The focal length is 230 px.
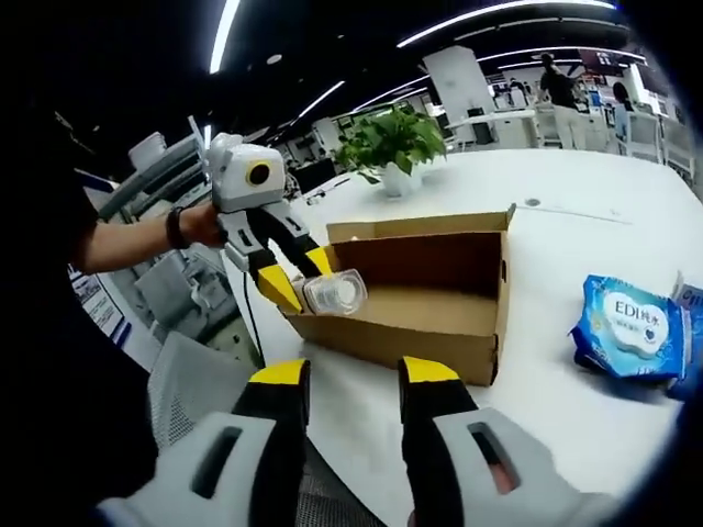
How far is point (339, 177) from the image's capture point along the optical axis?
1.758 metres

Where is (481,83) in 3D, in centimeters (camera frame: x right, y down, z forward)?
(290.1, -394.8, 345.3)

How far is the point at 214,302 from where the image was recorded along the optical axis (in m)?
2.073

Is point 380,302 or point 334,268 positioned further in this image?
point 334,268

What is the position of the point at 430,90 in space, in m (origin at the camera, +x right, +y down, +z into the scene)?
(1.956, -4.266, 4.455)

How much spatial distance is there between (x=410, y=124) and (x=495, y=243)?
21.19 inches

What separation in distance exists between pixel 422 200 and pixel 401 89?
19.664 ft

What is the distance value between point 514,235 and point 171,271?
231.9 centimetres

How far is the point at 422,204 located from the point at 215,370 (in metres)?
0.622

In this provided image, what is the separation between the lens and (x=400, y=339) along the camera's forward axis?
0.203 meters

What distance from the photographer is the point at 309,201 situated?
126.9cm

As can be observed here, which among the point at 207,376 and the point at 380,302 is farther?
the point at 380,302

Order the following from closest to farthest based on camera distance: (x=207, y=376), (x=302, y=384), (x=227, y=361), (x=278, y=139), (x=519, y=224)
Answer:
(x=302, y=384), (x=207, y=376), (x=227, y=361), (x=519, y=224), (x=278, y=139)

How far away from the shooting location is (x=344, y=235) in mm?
445

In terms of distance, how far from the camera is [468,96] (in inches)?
149.09

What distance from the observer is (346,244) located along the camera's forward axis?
393 mm

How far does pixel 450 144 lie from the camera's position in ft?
11.075
